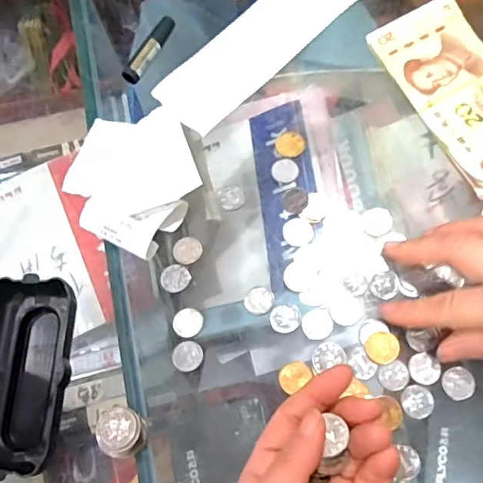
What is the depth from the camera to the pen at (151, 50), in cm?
37.4
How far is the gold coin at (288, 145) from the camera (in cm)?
35.3
